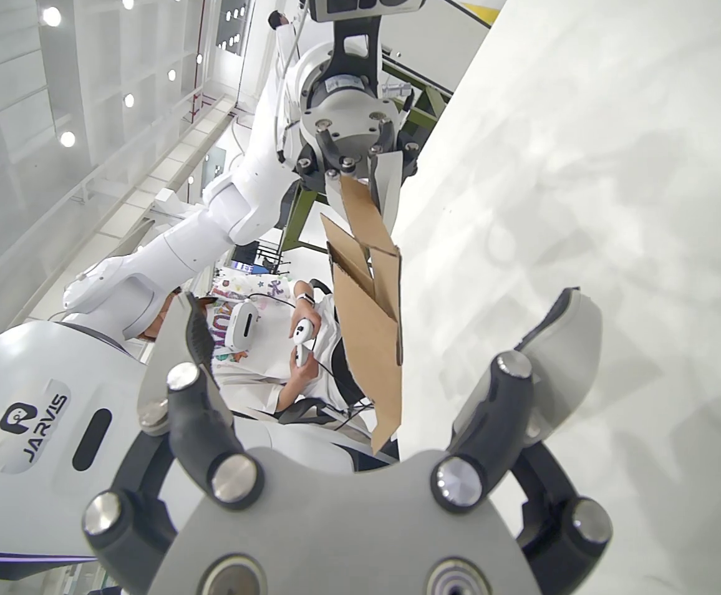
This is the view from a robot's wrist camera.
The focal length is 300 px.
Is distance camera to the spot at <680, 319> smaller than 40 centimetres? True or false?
true
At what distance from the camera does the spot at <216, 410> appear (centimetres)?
8 centimetres
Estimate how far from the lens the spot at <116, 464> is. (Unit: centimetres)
35 centimetres
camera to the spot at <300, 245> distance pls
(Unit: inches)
45 inches
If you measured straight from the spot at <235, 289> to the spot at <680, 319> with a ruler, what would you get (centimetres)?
103 centimetres
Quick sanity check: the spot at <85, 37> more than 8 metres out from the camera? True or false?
false
